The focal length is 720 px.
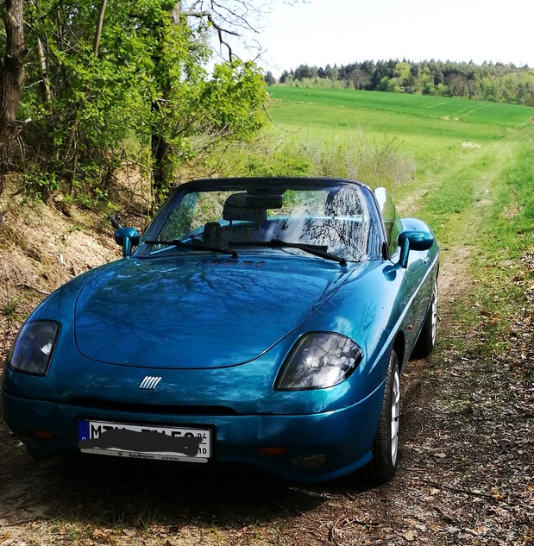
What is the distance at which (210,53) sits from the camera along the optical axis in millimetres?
13005

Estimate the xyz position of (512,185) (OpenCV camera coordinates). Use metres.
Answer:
(8.00, -2.88, 24.19)

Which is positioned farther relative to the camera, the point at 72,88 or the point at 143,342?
the point at 72,88

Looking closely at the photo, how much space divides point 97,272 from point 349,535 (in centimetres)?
211

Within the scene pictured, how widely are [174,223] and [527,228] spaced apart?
10847 millimetres

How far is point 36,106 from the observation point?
9.36 meters

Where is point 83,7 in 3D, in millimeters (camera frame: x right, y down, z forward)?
(-2591, -3751, 9823)

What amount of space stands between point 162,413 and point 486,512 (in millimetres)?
1658

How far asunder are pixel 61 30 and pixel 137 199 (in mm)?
3803

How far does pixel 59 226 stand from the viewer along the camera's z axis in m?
9.96

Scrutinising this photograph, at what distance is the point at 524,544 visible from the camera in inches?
128

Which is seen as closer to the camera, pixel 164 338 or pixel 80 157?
pixel 164 338

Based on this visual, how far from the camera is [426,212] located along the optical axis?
19.1m

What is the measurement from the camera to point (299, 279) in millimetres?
3937

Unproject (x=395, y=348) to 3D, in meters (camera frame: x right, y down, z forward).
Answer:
(0.72, 0.43, 4.15)

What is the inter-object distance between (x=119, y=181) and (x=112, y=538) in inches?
411

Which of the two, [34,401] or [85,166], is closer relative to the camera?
[34,401]

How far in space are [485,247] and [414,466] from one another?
956 cm

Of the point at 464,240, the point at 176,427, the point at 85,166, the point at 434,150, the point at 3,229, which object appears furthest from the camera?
the point at 434,150

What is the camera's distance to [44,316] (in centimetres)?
375

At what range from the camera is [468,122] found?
259 ft

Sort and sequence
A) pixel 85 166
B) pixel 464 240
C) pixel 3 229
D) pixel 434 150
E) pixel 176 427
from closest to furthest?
pixel 176 427
pixel 3 229
pixel 85 166
pixel 464 240
pixel 434 150

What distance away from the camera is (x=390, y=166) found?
2650 centimetres
